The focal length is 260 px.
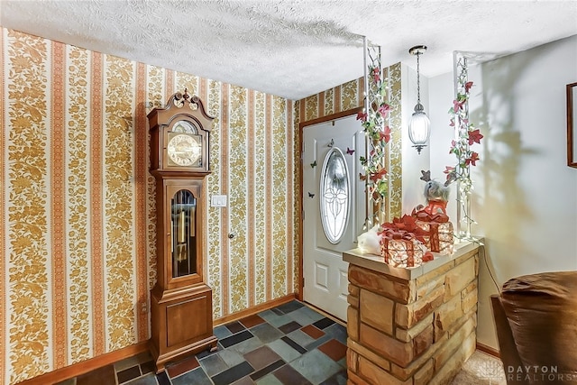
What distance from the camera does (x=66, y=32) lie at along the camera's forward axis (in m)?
1.63

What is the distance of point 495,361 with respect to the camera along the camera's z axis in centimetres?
193

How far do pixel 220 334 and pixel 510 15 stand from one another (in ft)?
9.92

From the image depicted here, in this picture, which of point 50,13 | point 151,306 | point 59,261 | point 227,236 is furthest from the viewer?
point 227,236

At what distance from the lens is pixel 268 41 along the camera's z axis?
5.76ft

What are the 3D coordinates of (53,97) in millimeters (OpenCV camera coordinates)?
(-1563, -630, 1744)

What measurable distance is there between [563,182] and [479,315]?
1.13 meters

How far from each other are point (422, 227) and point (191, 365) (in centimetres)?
190

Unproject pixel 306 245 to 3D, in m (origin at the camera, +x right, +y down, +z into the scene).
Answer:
(0.20, 0.59, 2.91)

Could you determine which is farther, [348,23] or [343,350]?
[343,350]

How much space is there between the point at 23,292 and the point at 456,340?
9.35ft

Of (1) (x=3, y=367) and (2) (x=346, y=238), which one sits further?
(2) (x=346, y=238)

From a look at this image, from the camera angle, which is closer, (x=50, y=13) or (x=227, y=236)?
(x=50, y=13)

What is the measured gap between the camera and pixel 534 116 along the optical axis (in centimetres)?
180

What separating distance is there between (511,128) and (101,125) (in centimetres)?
298

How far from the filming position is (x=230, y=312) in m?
2.54

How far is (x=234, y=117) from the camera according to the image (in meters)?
2.53

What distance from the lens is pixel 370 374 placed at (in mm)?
1505

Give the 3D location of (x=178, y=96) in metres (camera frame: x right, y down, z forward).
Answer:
(-0.80, -0.70, 1.91)

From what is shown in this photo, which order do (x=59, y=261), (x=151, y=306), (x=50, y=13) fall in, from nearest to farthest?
(x=50, y=13)
(x=59, y=261)
(x=151, y=306)

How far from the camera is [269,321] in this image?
253cm

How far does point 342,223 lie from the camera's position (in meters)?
2.55

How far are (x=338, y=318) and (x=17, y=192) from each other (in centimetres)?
266
